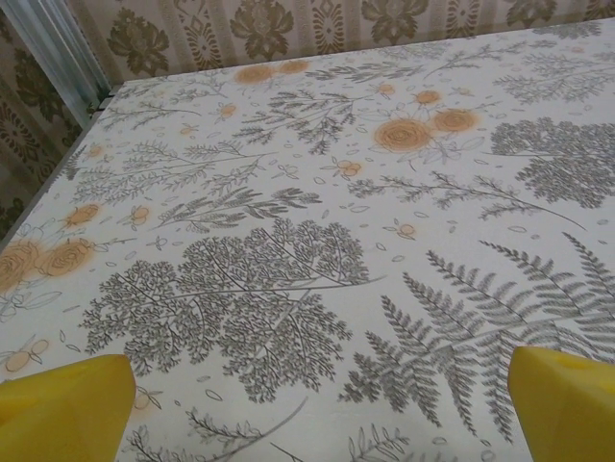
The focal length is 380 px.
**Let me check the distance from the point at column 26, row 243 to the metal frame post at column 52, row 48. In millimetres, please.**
~260 millimetres

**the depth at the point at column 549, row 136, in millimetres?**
~252 millimetres

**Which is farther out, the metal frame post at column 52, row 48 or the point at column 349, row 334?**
The metal frame post at column 52, row 48

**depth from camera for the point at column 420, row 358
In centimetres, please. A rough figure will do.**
~16 centimetres

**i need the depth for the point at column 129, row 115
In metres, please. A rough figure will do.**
~0.35 metres

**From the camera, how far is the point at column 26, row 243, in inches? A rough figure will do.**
~10 inches

